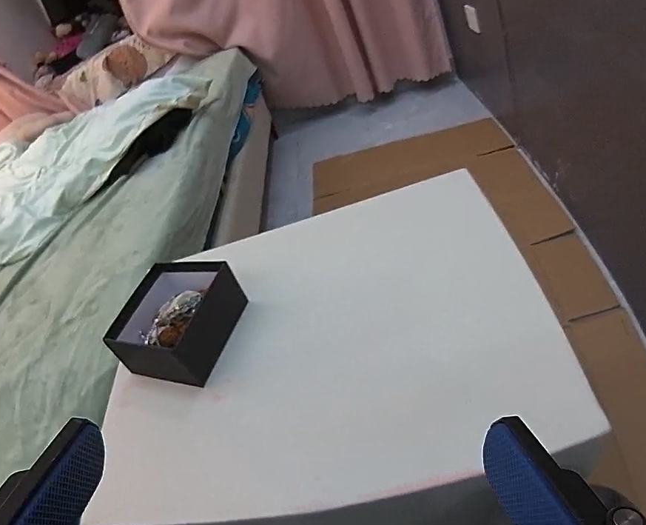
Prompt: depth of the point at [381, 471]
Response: 293 mm

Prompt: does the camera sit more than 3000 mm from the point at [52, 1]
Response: No

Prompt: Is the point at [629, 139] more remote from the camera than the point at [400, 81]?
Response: No

